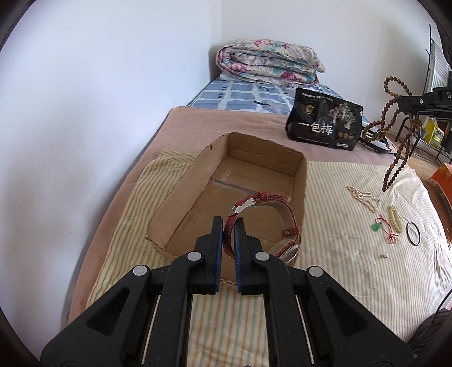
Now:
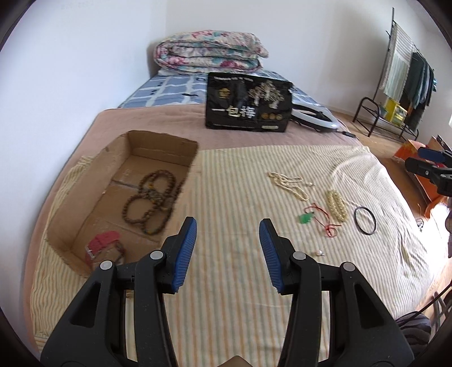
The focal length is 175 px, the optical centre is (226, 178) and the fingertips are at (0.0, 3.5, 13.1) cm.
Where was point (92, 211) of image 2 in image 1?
[191, 209]
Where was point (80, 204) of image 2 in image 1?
[183, 200]
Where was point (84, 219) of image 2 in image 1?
[183, 217]
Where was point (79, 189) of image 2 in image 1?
[184, 184]
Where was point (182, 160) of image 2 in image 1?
[283, 167]
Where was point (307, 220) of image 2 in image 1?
[377, 229]
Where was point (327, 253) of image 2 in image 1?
[390, 256]
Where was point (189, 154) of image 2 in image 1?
[291, 163]
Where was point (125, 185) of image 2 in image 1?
[228, 185]
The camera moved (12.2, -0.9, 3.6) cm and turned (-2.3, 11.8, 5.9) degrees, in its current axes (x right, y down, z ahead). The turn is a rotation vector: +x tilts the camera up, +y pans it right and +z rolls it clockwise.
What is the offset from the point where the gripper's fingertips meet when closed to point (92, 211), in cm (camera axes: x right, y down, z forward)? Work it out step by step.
Same point in image 1: (191, 209)
Lens distortion: too large to triangulate
Estimated depth ≈ 23.2 cm
Right of the camera ≈ -23.3 cm
Down from the camera ≈ 5.8 cm
Offset = (right, down, depth) - fingertips = (-23.3, 5.8, 23.2) - (0.0, 3.5, 13.1) = (-23.3, 2.3, 10.1) cm
Is that point where the fingertips would close? no
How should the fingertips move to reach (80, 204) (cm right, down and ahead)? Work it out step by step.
Same point in image 1: (183, 200)
Lens distortion: too large to triangulate
Estimated depth ≈ 20.5 cm
Right of the camera ≈ -23.7 cm
Down from the camera ≈ 4.3 cm
Offset = (right, down, depth) - fingertips = (-23.7, 4.3, 20.5) - (0.0, 3.5, 13.1) = (-23.7, 0.8, 7.4) cm
Is that point where the fingertips would close? no
